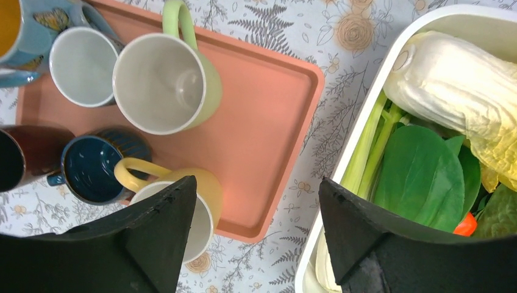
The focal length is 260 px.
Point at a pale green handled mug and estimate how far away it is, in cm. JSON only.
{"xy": [167, 85], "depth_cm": 29.8}
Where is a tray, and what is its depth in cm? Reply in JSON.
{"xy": [244, 144], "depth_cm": 32.6}
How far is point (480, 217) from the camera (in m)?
0.304
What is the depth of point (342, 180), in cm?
30.2
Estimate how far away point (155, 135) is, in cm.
33.0
